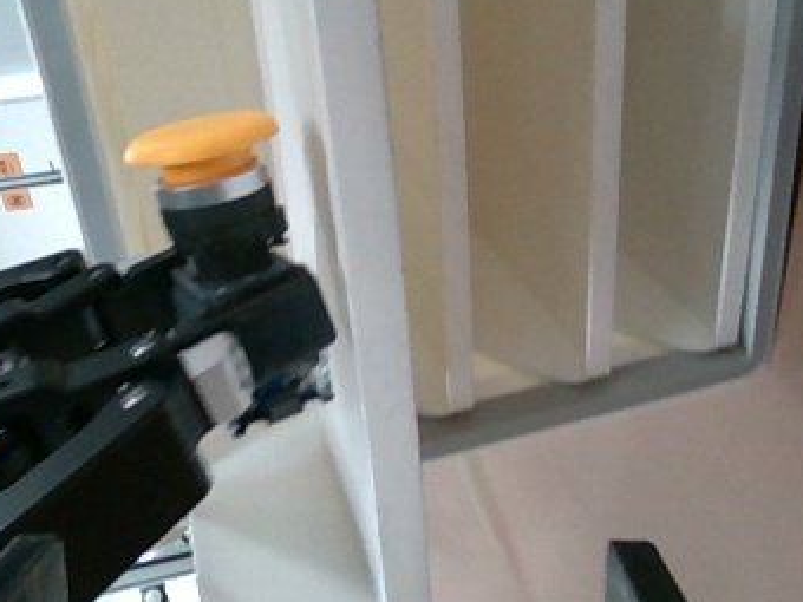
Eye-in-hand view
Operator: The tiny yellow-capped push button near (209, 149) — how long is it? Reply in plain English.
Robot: 1.5 inches end to end.
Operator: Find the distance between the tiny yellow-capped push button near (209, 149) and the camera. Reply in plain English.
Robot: About 9.6 inches.
